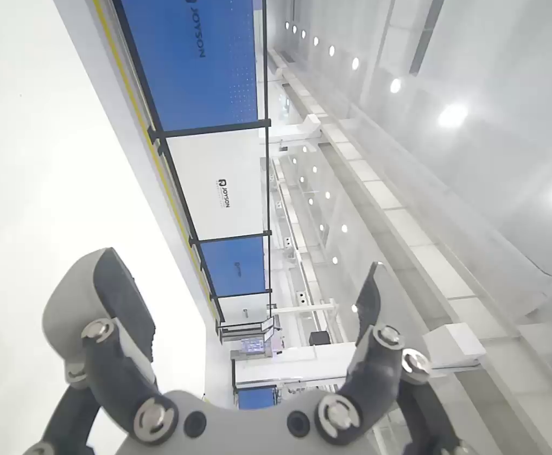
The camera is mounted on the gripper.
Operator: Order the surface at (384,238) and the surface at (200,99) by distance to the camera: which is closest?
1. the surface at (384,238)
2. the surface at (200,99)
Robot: 2.
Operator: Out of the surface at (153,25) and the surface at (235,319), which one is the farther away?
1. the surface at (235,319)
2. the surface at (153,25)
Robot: 1.
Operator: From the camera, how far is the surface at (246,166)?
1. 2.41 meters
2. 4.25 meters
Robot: 1.
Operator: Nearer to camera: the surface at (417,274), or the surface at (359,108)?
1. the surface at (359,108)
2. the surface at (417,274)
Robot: 2.
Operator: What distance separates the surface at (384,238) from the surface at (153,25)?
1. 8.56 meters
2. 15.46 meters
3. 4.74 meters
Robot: 3.
